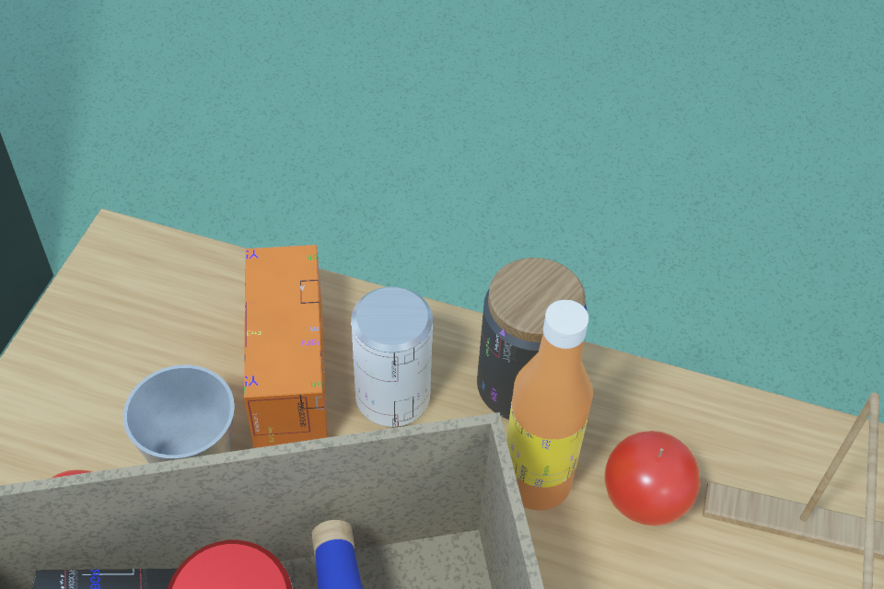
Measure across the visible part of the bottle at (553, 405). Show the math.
True size ≈ 5.8 cm
Endpoints: (513, 396), (588, 413)
Size in pixels = sqrt((588 - 513)^2 + (413 - 396)^2) = 77 px
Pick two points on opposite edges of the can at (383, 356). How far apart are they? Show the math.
True size ≈ 6.3 cm
Endpoints: (354, 356), (431, 356)
Size in pixels = 431 - 354 = 77 px
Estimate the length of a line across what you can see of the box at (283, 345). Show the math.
True size ≈ 6.4 cm
Endpoints: (244, 348), (322, 344)
Size in pixels = sqrt((322 - 244)^2 + (348 - 344)^2) = 78 px
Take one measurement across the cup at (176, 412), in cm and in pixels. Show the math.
True size ≈ 8.7 cm
Endpoints: (124, 420), (233, 404)
Size in pixels = sqrt((233 - 124)^2 + (420 - 404)^2) = 110 px
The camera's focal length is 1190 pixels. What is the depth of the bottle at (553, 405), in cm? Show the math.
Distance = focal length * true size / size in pixels = 1190 * 5.8 / 77 = 89.6 cm
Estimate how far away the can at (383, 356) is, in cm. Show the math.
Distance = focal length * true size / size in pixels = 1190 * 6.3 / 77 = 97.4 cm
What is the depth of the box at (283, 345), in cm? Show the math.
Distance = focal length * true size / size in pixels = 1190 * 6.4 / 78 = 97.6 cm
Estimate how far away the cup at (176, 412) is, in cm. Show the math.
Distance = focal length * true size / size in pixels = 1190 * 8.7 / 110 = 94.1 cm
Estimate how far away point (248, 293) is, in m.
1.01
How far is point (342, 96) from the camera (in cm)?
246.5
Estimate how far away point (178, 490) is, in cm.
83.5
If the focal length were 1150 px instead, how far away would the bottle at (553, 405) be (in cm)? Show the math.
Distance = focal length * true size / size in pixels = 1150 * 5.8 / 77 = 86.6 cm
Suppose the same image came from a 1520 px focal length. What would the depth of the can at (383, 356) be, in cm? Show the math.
Distance = focal length * true size / size in pixels = 1520 * 6.3 / 77 = 124.4 cm
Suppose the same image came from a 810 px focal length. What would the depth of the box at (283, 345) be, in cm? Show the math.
Distance = focal length * true size / size in pixels = 810 * 6.4 / 78 = 66.5 cm
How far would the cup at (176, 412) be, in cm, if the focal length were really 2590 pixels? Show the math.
Distance = focal length * true size / size in pixels = 2590 * 8.7 / 110 = 204.8 cm
